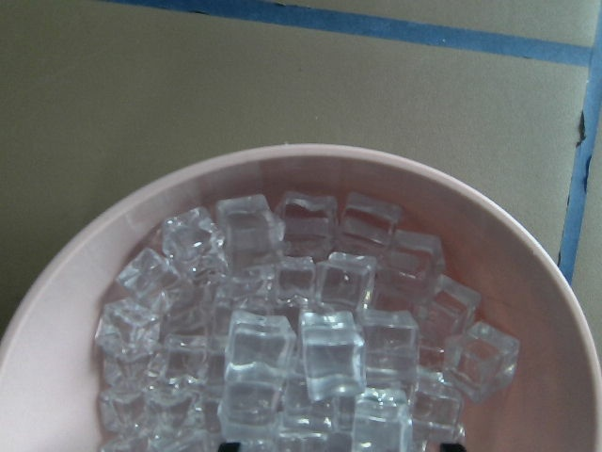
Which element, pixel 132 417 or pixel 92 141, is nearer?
pixel 132 417

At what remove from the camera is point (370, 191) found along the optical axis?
17.0 cm

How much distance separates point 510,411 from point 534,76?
0.169 metres

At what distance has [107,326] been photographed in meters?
0.176

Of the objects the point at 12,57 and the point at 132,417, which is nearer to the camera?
the point at 132,417

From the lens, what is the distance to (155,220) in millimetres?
158

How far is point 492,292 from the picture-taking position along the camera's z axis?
17.9cm

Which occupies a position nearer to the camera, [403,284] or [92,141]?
[403,284]

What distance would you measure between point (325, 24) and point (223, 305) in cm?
14.7

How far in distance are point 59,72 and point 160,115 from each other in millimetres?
52

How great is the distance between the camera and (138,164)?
0.220 metres

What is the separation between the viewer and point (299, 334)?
0.175 meters

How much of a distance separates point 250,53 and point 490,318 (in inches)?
6.62

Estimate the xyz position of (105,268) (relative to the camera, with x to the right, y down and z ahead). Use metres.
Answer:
(-0.072, 0.016, 0.159)

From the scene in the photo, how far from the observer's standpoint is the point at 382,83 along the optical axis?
0.739ft

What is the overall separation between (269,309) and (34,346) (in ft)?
0.270

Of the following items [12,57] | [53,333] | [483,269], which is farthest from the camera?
[12,57]

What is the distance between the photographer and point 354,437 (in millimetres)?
169

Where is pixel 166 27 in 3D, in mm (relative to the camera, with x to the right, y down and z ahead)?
(-66, -97, 214)

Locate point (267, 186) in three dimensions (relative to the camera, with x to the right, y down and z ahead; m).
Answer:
(-0.014, -0.015, 0.172)

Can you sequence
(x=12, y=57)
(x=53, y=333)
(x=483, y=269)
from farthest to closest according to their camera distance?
(x=12, y=57)
(x=483, y=269)
(x=53, y=333)

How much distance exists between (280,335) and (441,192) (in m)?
0.085

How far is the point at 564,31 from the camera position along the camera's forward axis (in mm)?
230
